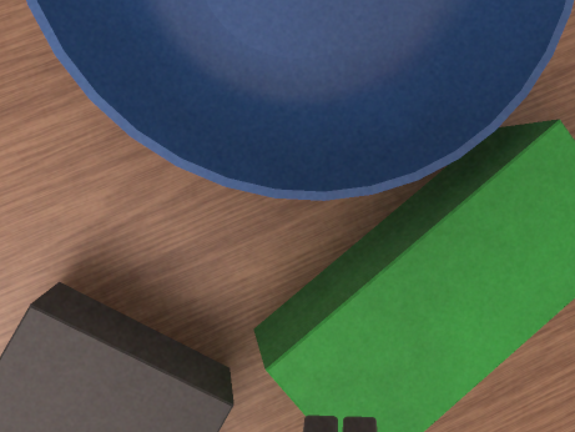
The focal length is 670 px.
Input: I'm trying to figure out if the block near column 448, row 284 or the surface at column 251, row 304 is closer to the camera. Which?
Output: The block near column 448, row 284
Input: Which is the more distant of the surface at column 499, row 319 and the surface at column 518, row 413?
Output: The surface at column 518, row 413
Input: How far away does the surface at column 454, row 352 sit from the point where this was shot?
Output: 233mm
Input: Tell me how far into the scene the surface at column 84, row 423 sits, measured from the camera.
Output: 233mm
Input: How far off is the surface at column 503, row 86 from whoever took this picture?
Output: 236mm
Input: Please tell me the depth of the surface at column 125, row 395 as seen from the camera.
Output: 233mm
